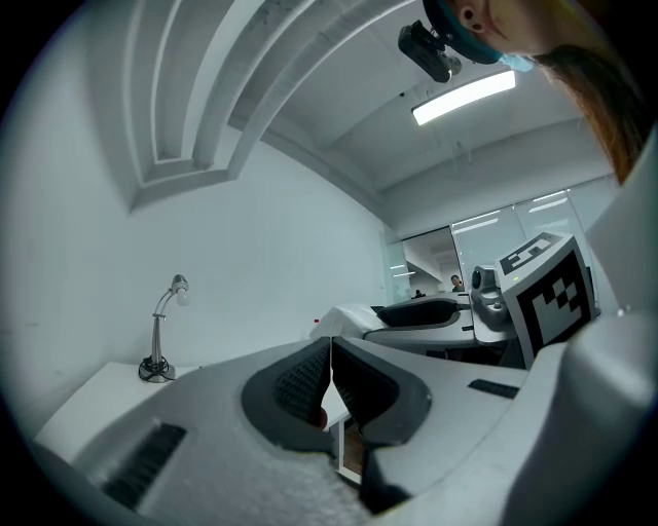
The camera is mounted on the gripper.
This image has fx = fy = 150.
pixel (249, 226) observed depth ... 890 mm
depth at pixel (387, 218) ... 2846 mm
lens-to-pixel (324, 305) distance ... 1177 mm
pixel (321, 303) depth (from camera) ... 1159 mm
